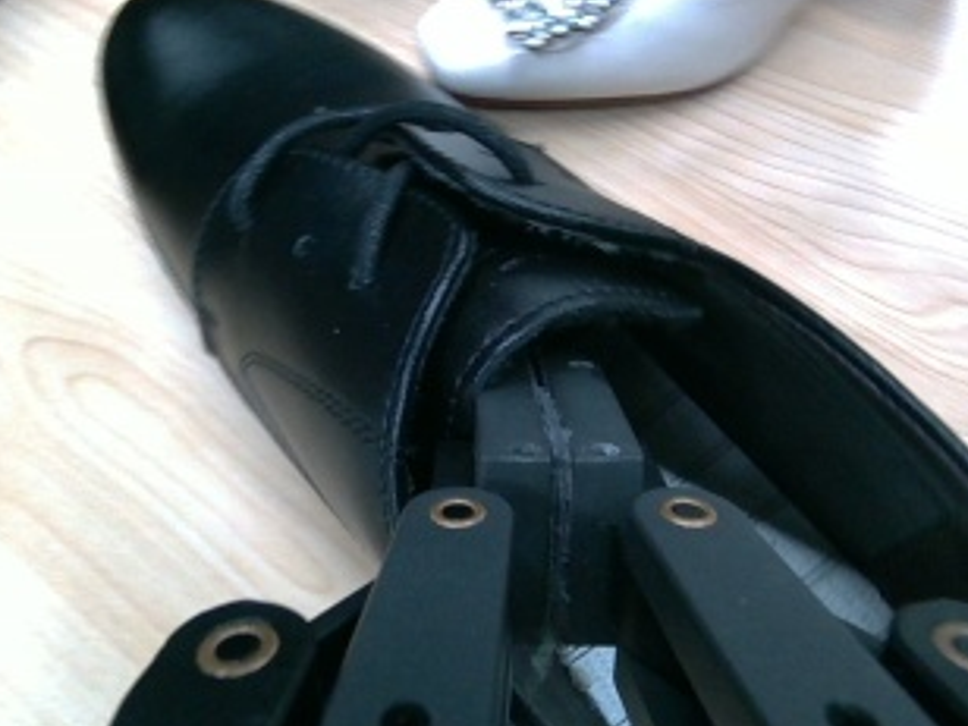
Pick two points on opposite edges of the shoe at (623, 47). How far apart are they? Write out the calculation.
Physical size ~ 10.8 cm
Edges: (422, 47), (768, 47)
Size in pixels = 768 - 422 = 346 px
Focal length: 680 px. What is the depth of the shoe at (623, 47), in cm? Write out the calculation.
Distance from the camera = focal length * physical size / size in pixels = 680 * 10.8 / 346 = 21.2 cm
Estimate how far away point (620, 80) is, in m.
0.202
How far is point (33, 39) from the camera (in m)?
0.259
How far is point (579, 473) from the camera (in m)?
0.081
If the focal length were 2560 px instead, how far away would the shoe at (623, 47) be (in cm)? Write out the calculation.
Distance from the camera = focal length * physical size / size in pixels = 2560 * 10.8 / 346 = 79.9 cm
